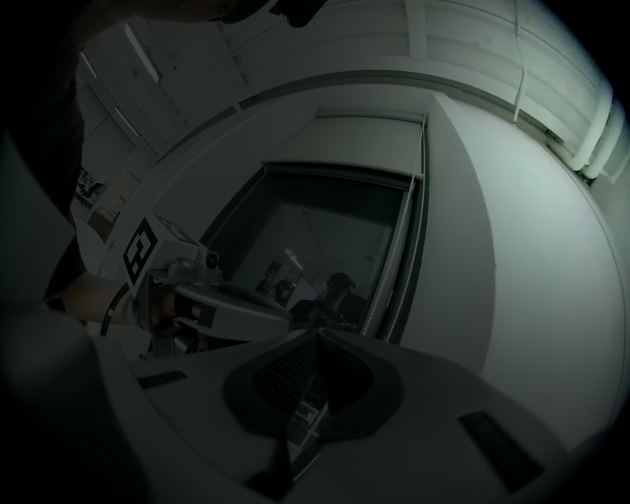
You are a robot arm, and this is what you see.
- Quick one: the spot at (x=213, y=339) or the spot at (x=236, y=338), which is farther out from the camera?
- The spot at (x=213, y=339).
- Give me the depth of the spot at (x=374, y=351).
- Around 6.8cm.
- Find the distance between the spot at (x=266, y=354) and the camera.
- Around 6.6cm.
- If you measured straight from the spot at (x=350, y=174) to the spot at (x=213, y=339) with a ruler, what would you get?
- Around 64.2cm.
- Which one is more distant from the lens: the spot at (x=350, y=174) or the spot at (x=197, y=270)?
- The spot at (x=350, y=174).
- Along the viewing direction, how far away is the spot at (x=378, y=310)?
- Around 33.8cm.
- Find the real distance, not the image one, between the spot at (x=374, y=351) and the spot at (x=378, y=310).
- Around 31.1cm.
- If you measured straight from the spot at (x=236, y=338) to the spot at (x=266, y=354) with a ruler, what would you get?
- Around 6.9cm.
